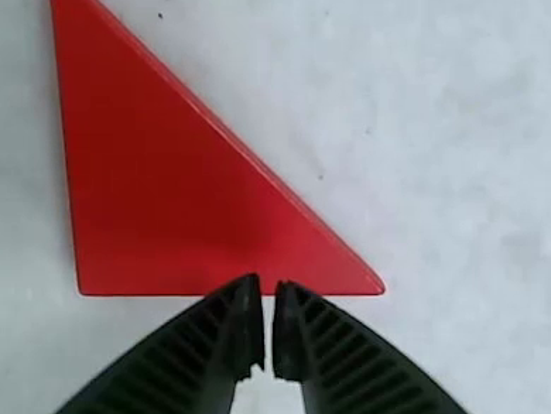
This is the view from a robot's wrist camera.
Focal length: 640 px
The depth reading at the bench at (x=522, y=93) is 13 centimeters.
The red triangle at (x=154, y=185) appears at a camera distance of 14 centimeters.
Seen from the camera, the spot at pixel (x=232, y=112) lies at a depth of 14 centimeters.
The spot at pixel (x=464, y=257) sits 14 centimeters from the camera.
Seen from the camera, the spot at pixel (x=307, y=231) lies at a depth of 14 centimeters.
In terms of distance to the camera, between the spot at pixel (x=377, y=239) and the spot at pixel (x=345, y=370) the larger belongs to the spot at pixel (x=377, y=239).
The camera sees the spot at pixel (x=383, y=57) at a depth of 13 centimeters.
